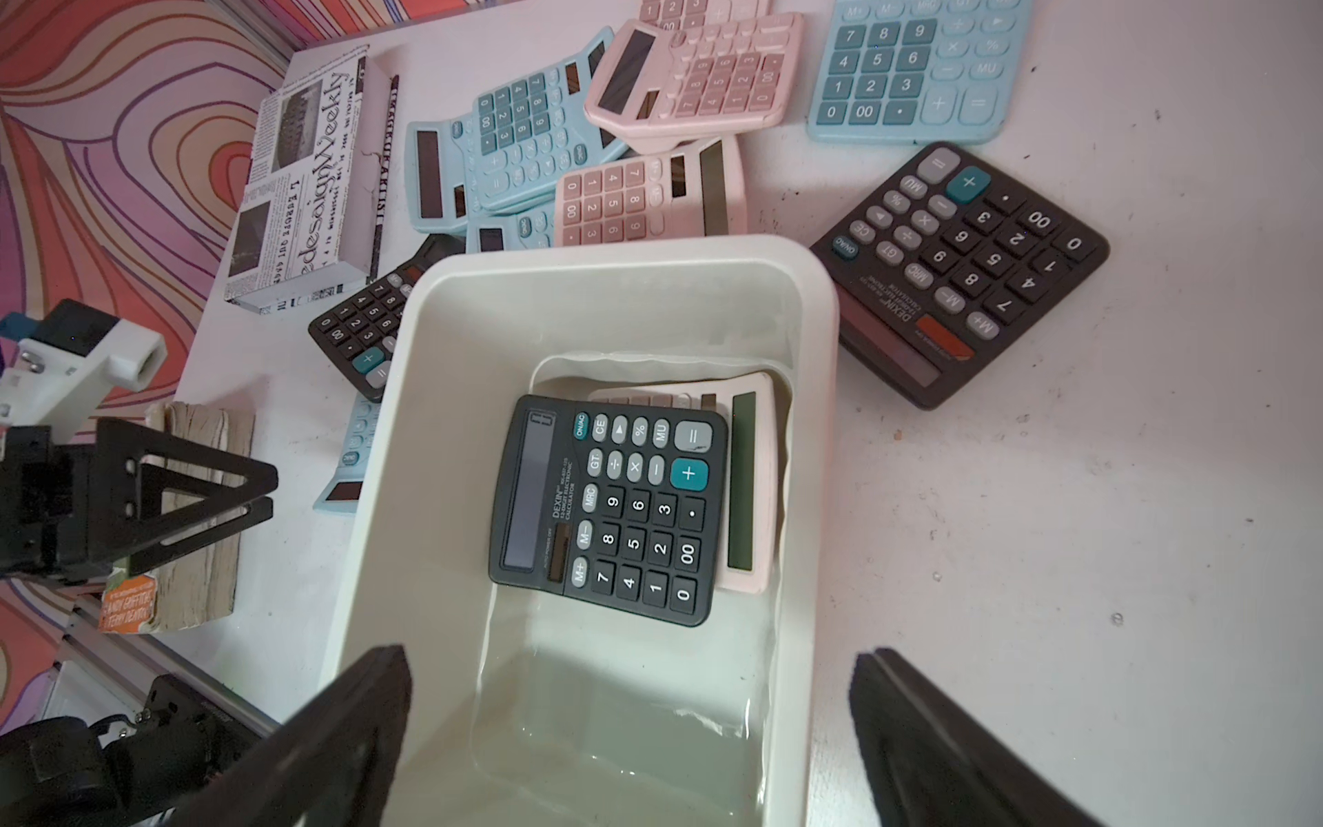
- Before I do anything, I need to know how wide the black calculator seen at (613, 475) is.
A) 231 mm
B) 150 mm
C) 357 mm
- B)
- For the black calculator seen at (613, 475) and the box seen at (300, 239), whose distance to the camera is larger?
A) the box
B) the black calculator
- A)
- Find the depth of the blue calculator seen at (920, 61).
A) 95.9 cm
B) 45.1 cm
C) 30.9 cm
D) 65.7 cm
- C)
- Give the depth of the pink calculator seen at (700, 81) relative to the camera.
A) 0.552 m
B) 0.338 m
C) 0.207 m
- B)
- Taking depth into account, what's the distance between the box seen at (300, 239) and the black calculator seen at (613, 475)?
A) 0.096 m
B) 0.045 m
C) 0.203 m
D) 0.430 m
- D)
